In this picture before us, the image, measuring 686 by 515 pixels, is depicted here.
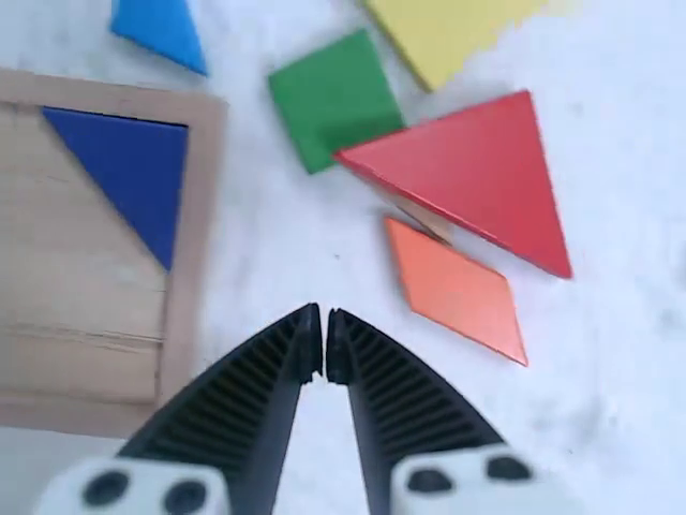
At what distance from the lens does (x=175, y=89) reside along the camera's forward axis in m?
0.163

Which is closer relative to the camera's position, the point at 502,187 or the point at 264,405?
the point at 264,405

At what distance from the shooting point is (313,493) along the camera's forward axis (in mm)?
185

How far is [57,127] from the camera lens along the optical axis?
0.158 metres

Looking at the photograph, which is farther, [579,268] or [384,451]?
[579,268]

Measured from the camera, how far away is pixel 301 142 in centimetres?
15.7

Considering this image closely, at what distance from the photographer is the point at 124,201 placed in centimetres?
16.1

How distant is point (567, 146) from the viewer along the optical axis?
0.166 metres

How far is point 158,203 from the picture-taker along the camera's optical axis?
0.528ft

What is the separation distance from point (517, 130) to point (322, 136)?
6.3cm

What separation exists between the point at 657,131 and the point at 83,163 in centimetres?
19.3

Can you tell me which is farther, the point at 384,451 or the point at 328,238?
the point at 328,238

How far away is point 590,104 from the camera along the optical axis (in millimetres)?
164

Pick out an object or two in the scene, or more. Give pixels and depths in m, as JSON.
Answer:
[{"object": "dark blue triangle", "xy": [123, 161], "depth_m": 0.159}, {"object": "square wooden tray", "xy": [198, 247], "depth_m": 0.168}]

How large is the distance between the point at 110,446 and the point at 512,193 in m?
0.171

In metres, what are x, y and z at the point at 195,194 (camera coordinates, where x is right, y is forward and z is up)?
(-0.053, 0.163, 0.021)

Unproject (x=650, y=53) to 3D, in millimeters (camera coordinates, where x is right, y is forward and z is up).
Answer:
(99, 162, 69)

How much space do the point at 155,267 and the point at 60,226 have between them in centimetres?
3.5
